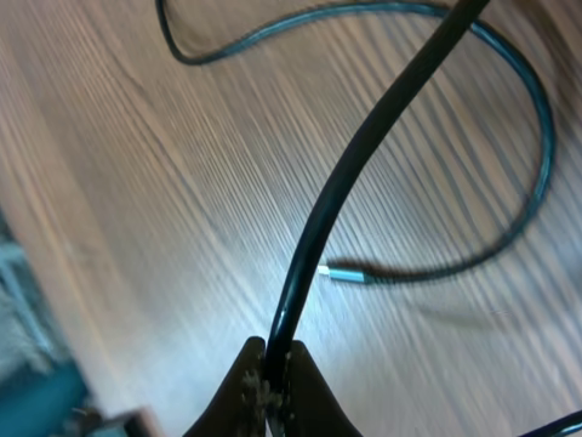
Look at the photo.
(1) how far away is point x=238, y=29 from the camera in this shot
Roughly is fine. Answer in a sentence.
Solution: Relative to the camera, point x=238, y=29 sits at a depth of 22 centimetres.
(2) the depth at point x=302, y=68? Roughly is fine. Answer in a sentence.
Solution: The range from the camera to point x=302, y=68 is 21 centimetres.
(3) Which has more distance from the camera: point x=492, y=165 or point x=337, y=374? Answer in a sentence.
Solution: Looking at point x=337, y=374 and point x=492, y=165, the one further back is point x=337, y=374.
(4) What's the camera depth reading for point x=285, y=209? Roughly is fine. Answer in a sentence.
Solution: In this image, the depth of point x=285, y=209 is roughly 23 centimetres.
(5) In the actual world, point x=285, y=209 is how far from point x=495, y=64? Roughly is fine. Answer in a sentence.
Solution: Point x=495, y=64 lies at a distance from point x=285, y=209 of about 13 centimetres.
